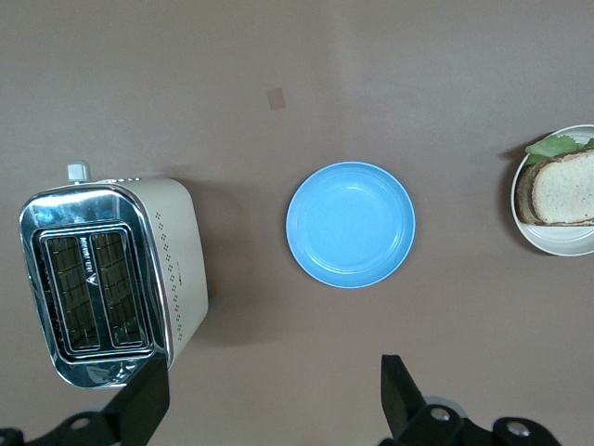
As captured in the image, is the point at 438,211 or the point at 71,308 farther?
the point at 438,211

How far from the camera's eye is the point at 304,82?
544mm

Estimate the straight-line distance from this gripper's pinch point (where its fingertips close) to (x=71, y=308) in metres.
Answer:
0.364

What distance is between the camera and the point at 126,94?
0.552 m

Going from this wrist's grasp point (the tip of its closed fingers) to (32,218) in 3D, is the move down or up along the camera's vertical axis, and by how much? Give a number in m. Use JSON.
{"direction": "up", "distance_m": 0.071}

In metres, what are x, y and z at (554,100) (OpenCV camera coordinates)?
(0.389, -0.192, 0.544)

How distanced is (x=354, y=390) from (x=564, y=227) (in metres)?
0.439

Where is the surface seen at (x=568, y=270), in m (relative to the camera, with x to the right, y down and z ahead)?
(0.444, 0.073, 0.588)

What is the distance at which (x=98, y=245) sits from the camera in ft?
1.356

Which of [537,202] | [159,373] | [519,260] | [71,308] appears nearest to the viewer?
[159,373]

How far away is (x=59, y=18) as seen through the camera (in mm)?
534

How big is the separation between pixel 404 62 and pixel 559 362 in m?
0.568

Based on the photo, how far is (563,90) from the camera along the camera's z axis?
1.775 ft

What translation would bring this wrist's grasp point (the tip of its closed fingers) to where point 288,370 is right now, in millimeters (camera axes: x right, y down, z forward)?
(-10, 189, 464)

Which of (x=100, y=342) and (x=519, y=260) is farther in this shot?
(x=519, y=260)

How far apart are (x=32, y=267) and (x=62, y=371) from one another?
0.444 feet

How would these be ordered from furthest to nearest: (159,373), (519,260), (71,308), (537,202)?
1. (519,260)
2. (537,202)
3. (71,308)
4. (159,373)

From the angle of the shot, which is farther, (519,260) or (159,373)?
(519,260)

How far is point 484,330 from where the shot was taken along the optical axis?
1.995ft

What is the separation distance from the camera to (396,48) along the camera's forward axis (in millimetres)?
533

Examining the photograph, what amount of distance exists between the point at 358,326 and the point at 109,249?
0.402 m

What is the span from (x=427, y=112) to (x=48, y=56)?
58.5 centimetres

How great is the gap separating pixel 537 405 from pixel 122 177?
81.2cm

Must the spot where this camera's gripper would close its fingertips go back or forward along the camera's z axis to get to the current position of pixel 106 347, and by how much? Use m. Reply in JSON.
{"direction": "forward", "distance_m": 0.266}

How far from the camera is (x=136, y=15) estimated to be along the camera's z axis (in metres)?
0.531

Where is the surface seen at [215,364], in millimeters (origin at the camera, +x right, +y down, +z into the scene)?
(-148, 242, 629)

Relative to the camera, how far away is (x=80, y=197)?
0.393 metres
